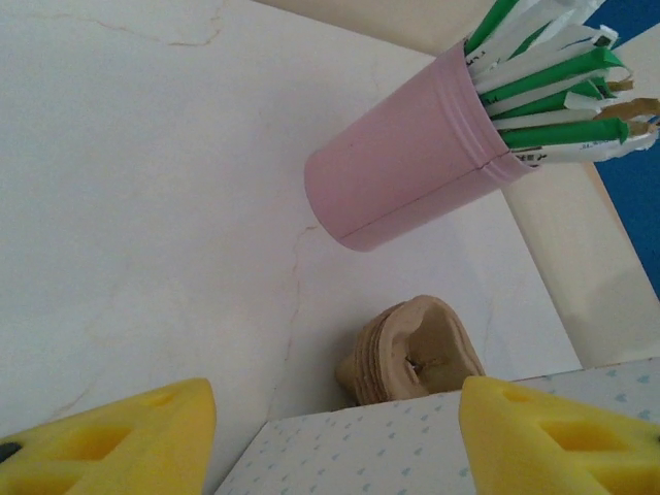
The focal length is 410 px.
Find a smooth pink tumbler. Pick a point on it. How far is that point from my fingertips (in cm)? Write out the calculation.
Where the fingertips would meet: at (337, 397), depth ≈ 9.4 cm
Smooth pink tumbler: at (425, 152), depth ≈ 26.7 cm
Forward = object depth - fingertip depth = 26.7 - 9.4 = 17.3 cm
Right of the fingertips ≈ 6.1 cm
Down from the fingertips ≈ -9.7 cm
Distance = sqrt(forward^2 + right^2 + down^2) = sqrt(17.3^2 + 6.1^2 + (-9.7)^2) = 20.8 cm
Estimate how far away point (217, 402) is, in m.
0.230
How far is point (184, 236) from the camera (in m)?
0.253
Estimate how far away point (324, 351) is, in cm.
29.6
